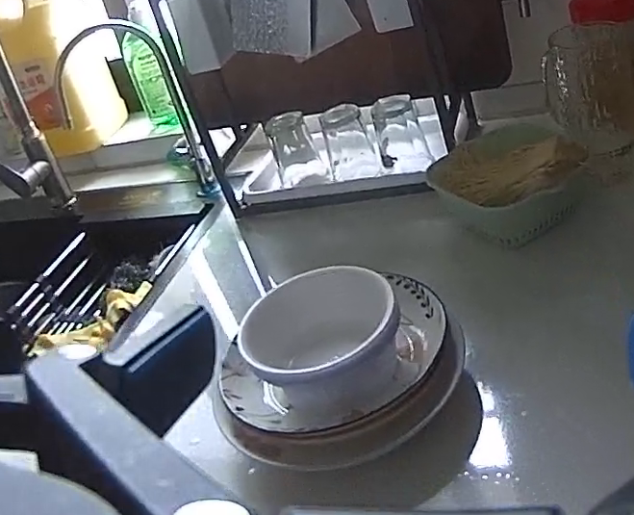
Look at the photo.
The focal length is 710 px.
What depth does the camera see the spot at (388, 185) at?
80.7 centimeters
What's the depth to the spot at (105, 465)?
7.0 centimeters
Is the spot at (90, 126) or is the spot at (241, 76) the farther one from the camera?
the spot at (90, 126)
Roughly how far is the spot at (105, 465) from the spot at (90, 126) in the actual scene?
115.2 centimeters
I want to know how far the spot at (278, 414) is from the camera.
51.8 centimeters
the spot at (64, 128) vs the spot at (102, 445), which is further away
the spot at (64, 128)
